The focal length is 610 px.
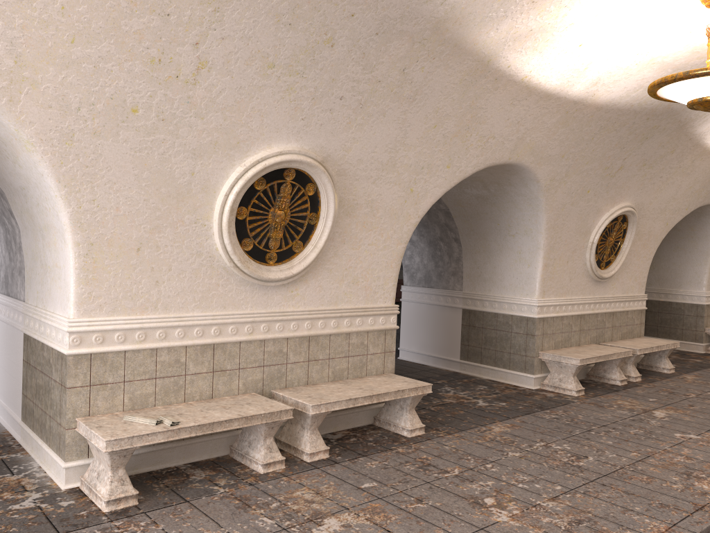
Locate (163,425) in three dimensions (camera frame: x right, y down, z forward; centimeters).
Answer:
(-136, 113, 437)

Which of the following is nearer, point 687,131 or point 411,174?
point 411,174

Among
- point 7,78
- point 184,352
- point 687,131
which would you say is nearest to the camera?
point 7,78

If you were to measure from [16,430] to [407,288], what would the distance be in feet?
20.3

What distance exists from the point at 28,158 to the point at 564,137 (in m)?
5.55

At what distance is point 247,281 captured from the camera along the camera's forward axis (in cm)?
534

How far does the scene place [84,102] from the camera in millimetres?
4008

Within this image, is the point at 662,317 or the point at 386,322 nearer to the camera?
the point at 386,322

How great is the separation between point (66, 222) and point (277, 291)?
75.0 inches

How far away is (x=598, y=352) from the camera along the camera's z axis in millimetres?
8523

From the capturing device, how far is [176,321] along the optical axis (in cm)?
494

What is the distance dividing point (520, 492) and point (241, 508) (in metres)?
2.10

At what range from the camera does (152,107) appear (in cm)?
429

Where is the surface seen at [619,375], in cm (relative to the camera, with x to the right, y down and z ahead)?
(382, 158, 888)

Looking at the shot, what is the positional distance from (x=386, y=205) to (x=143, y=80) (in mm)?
2728

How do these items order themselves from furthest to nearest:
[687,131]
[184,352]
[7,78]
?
1. [687,131]
2. [184,352]
3. [7,78]

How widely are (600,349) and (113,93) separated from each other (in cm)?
739

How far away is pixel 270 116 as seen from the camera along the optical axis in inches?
190

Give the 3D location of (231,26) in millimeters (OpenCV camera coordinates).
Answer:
(-831, -1617, 4150)

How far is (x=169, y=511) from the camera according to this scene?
4133 mm

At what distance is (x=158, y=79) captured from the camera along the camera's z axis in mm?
4178

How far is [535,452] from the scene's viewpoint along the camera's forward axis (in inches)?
223

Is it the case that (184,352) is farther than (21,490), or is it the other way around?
(184,352)
